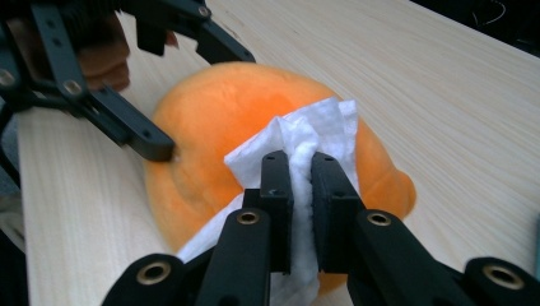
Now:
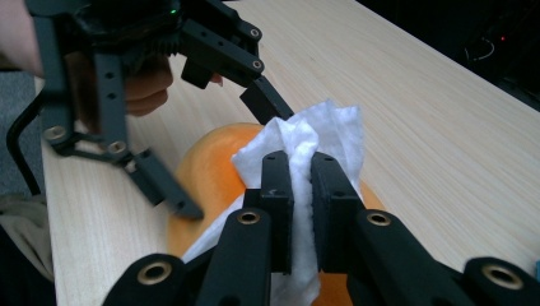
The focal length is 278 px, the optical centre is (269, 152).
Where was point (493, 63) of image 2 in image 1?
[506, 25]
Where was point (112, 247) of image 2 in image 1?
[85, 230]
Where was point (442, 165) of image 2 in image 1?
[435, 123]
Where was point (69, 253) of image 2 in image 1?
[42, 238]
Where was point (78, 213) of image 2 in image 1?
[52, 200]
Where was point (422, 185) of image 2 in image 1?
[412, 146]
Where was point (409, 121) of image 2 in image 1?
[399, 83]
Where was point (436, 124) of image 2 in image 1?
[428, 83]
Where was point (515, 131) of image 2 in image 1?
[518, 83]
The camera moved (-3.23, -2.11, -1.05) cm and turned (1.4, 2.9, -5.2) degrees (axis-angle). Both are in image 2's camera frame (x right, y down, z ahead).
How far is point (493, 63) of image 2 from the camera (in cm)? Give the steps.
Same point in image 1: (506, 25)
Lens distortion: small
With the camera's turn undone = (506, 25) rotated by (-1.4, -2.9, 5.2) degrees = (490, 58)
Parallax in y = 58 − 63 = -5 px, too small to triangulate
Estimated depth ≈ 149.9 cm
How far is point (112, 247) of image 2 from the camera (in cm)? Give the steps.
Same point in image 1: (85, 230)
Lens distortion: small
With the camera's turn undone = (85, 230) rotated by (-1.4, -2.9, 5.2) degrees = (56, 222)
Parallax in x = 56 − 112 = -56 px
Pixels from centre = 56 − 269 = -213 px
Depth = (focal length × move right − pixels from centre × move ahead) / parallax = (278 × (-3.23) − (-213) × (-1.05)) / (-56) = (-897.94 − 223.65) / (-56) = -1121.59 / (-56) = 20.0 cm
